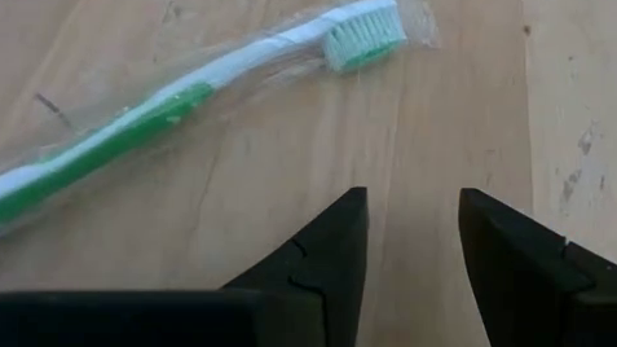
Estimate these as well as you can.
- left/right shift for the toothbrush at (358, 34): 1.4 centimeters left
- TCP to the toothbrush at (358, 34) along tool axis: 3.2 centimeters
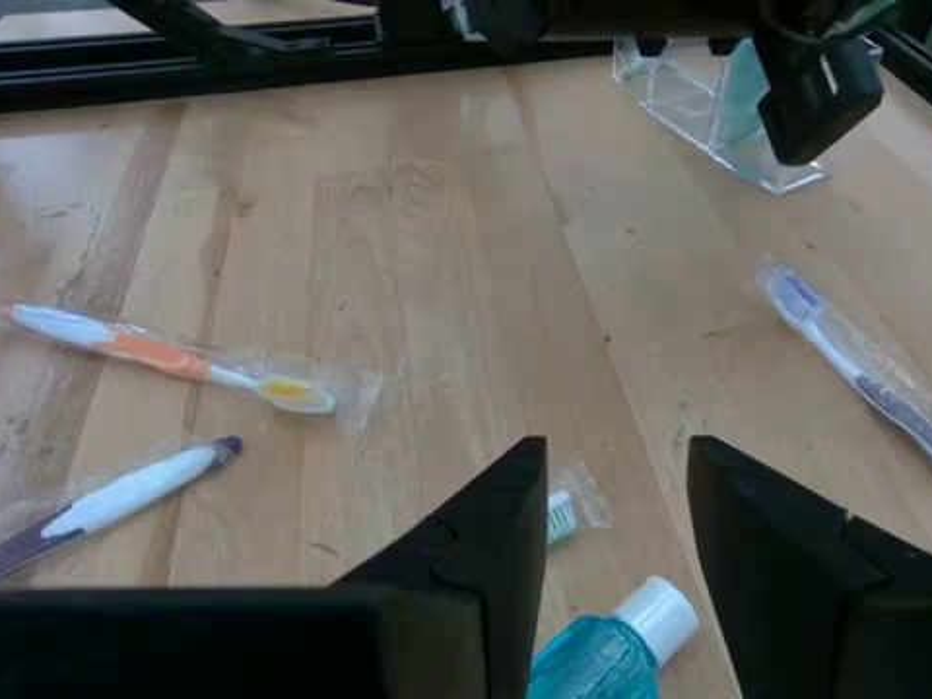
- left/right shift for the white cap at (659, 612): 2.1 centimeters right
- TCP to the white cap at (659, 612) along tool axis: 6.2 centimeters
